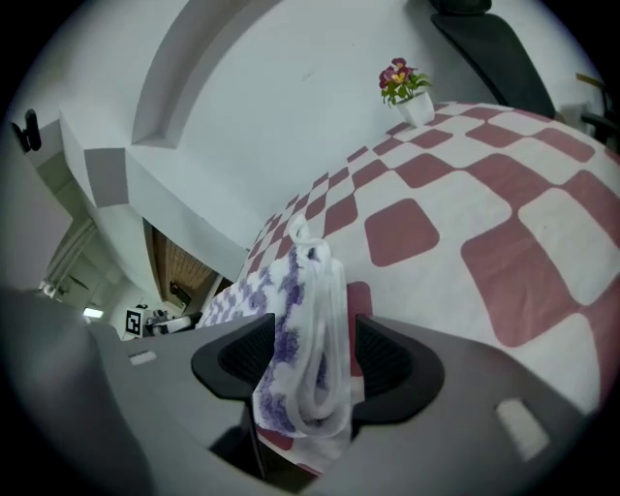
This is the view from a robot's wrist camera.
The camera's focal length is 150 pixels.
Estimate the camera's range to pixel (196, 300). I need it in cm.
117.8 cm.
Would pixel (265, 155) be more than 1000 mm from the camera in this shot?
No.
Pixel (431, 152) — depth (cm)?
16.7 cm.
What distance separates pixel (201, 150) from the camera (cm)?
47.9 cm.
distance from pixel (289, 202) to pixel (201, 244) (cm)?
50.6 cm.
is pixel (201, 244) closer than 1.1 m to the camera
Yes.
